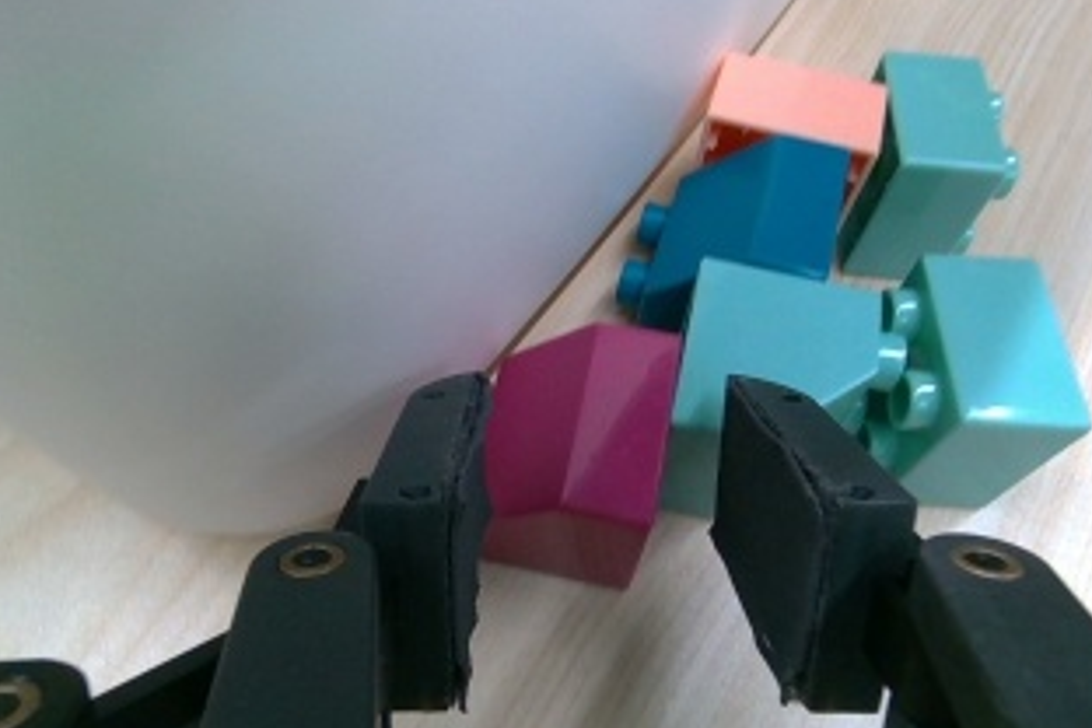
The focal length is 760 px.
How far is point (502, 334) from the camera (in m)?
0.131
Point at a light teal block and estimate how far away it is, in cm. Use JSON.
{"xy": [981, 411], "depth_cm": 10.9}
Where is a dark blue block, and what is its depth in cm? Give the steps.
Location: (750, 215)
Edge pixels: (625, 268), (840, 193)
Span in the image = sqrt((840 - 625)**2 + (268 - 193)**2) = 228 px
True span ~ 4.1 cm
Depth = focal length * true span / span in the image = 760 * 4.1 / 228 = 13.7 cm
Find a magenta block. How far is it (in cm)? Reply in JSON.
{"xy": [582, 414], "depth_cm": 9.4}
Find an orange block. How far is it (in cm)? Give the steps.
Location: (775, 96)
Edge pixels: (713, 102), (880, 142)
Span in the image = sqrt((880 - 713)**2 + (142 - 102)**2) = 172 px
True span ~ 3.1 cm
Depth = focal length * true span / span in the image = 760 * 3.1 / 172 = 13.7 cm
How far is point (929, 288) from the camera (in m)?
0.120
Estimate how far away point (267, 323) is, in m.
0.081
